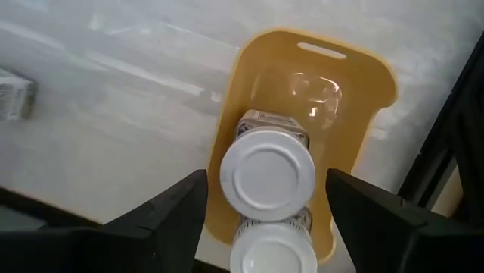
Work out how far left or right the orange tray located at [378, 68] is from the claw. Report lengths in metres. 0.070 right
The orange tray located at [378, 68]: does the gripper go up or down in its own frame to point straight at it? up
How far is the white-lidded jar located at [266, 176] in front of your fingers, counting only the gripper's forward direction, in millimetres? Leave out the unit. 9
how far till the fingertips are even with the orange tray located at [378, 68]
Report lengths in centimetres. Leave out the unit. 6.0
